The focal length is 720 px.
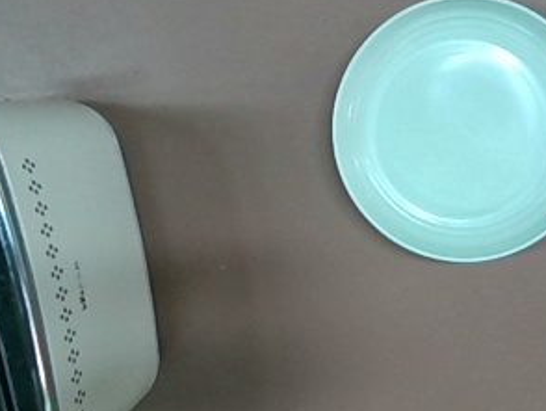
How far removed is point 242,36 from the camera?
0.569 meters

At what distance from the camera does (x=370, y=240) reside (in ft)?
1.874

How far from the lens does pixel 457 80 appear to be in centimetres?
53.1

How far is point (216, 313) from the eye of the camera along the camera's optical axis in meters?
0.605

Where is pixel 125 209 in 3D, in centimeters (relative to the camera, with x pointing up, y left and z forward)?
(-0.2, 10.9, 57.1)

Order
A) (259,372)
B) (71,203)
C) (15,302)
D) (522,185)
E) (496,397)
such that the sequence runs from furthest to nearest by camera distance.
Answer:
1. (259,372)
2. (496,397)
3. (522,185)
4. (71,203)
5. (15,302)

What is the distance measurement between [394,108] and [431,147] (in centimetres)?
4.1

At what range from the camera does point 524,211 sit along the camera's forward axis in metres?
0.531

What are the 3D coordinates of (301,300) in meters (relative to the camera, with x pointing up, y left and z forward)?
(-0.076, -0.025, 0.589)

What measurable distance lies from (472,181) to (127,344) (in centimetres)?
28.1

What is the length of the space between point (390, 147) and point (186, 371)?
25.1cm

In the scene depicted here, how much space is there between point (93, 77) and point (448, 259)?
12.35 inches

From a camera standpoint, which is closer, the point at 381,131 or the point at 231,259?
the point at 381,131

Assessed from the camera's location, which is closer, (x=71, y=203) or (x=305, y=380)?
(x=71, y=203)

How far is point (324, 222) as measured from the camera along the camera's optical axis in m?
0.577

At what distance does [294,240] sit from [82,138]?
175 millimetres

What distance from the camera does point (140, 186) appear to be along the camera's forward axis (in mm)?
602

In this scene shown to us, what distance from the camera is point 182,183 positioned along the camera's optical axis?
0.595 meters

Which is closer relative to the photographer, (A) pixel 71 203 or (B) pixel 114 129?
(A) pixel 71 203

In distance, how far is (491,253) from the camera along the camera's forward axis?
1.757 feet

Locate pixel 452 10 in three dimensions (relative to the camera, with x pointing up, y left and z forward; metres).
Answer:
(0.144, -0.132, 0.514)

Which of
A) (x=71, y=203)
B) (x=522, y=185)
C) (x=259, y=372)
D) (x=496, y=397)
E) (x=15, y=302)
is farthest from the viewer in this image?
(x=259, y=372)

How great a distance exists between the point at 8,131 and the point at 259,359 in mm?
268
